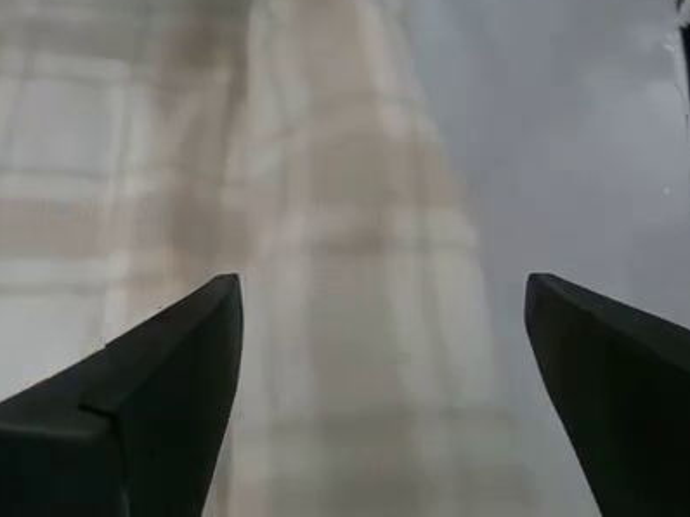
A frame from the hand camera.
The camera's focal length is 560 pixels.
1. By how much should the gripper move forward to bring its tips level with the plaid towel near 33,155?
8.3 cm.
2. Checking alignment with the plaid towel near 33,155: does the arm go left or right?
Left.
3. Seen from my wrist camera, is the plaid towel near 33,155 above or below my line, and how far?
1.0 cm up.
